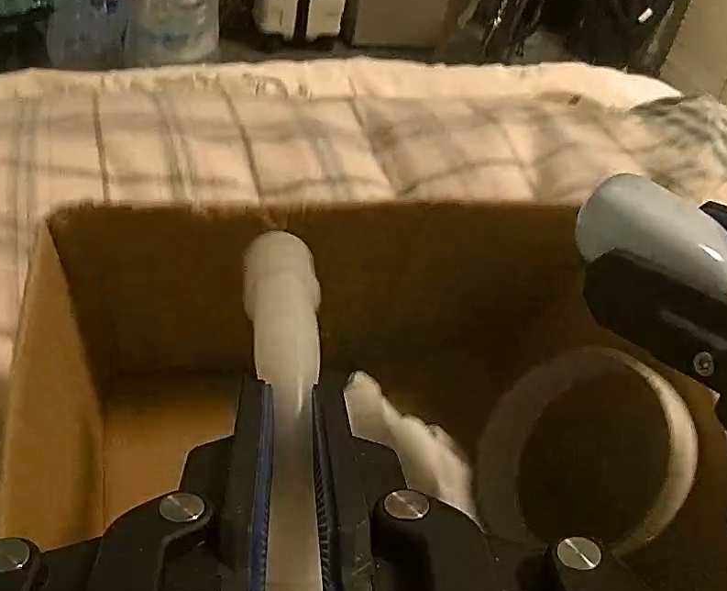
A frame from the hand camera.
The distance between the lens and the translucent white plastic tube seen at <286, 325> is 0.134 m.
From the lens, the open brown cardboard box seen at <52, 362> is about 0.144 m away.
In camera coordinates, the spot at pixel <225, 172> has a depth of 0.308 m.
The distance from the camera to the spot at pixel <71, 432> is 0.160 m.
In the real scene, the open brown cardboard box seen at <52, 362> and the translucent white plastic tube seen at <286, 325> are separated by 0.072 m, point to point.
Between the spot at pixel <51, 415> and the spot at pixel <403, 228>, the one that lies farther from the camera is the spot at pixel <403, 228>.
